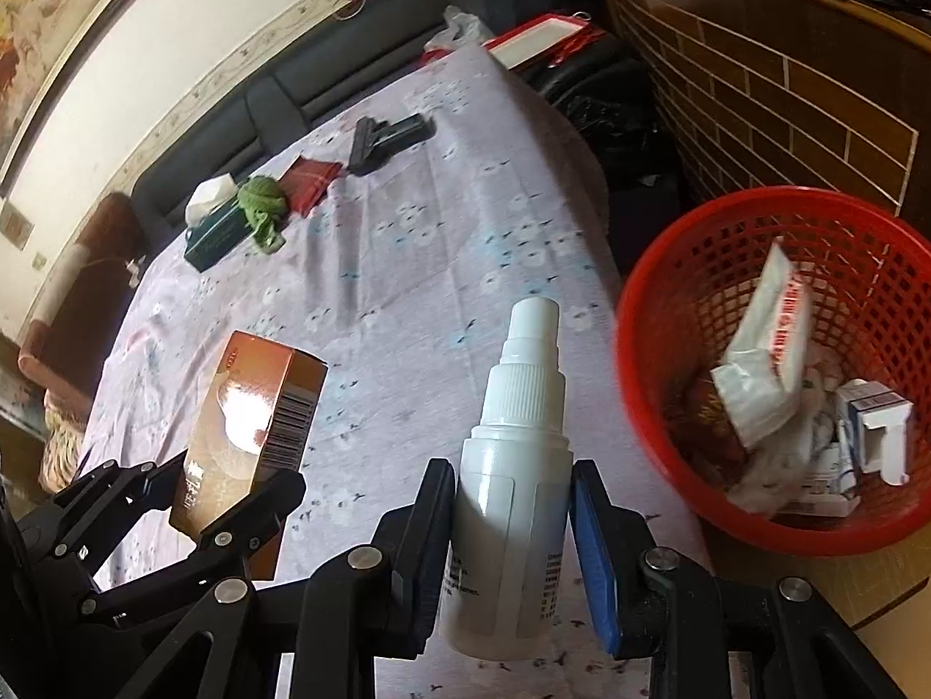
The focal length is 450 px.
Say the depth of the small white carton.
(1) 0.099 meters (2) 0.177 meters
2
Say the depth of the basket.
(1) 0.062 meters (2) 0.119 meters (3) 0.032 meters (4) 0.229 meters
4
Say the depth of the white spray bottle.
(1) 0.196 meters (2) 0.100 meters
2
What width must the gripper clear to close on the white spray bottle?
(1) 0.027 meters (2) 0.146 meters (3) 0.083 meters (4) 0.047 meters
1
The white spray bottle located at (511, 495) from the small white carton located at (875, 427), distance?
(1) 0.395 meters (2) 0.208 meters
2
